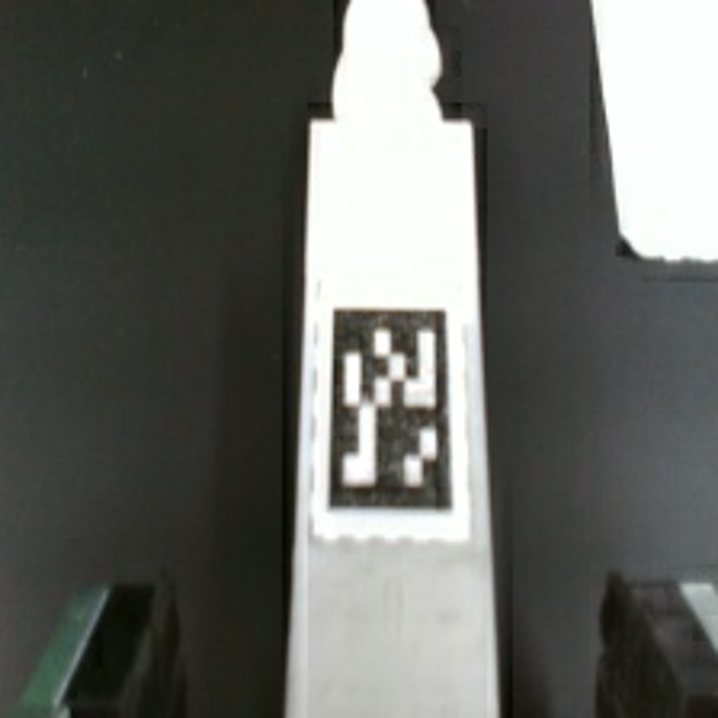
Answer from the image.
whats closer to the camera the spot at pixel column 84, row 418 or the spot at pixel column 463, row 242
The spot at pixel column 463, row 242.
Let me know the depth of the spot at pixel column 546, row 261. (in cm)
Roughly 12.5 centimeters.
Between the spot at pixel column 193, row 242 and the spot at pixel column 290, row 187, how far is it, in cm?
Roughly 2.5 centimeters.
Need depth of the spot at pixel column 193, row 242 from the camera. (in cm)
Roughly 12.8 centimeters.
